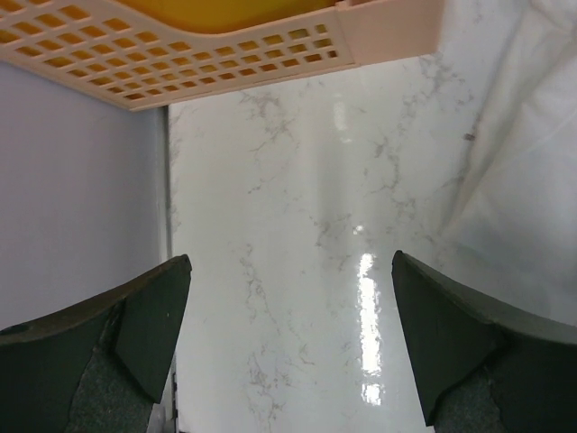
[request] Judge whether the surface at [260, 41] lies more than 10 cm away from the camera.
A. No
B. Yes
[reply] B. Yes
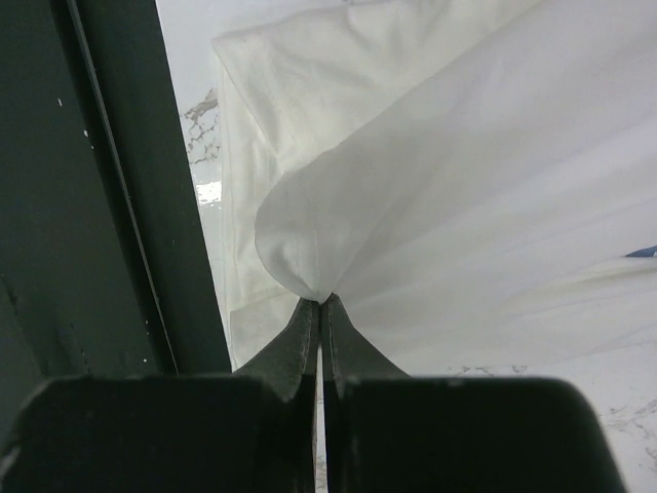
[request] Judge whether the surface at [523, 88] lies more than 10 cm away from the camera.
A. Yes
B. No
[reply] A. Yes
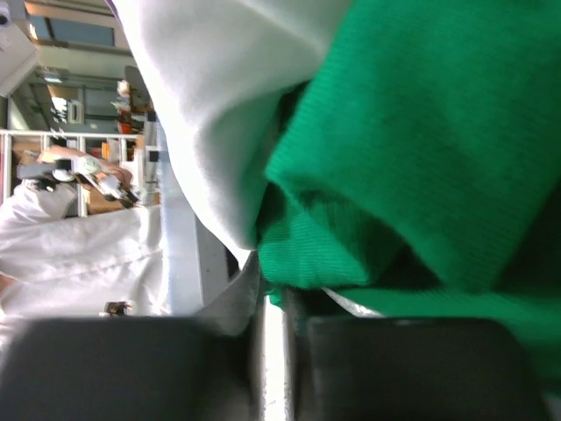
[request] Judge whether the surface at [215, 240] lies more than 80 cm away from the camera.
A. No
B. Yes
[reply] A. No
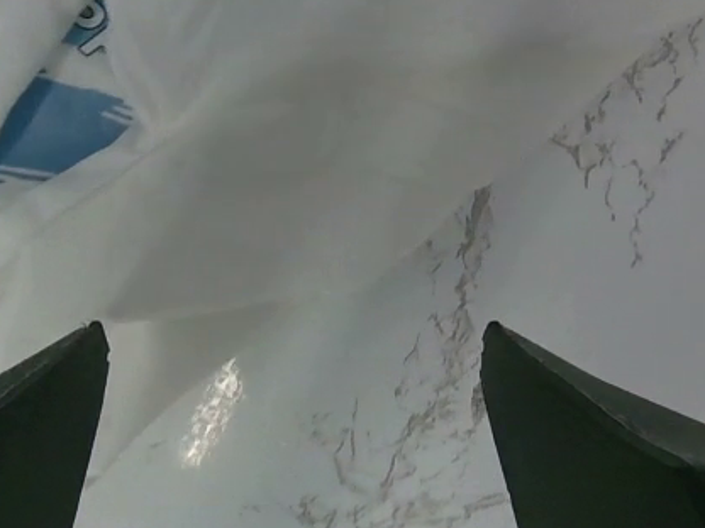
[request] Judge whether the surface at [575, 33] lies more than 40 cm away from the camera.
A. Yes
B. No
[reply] B. No
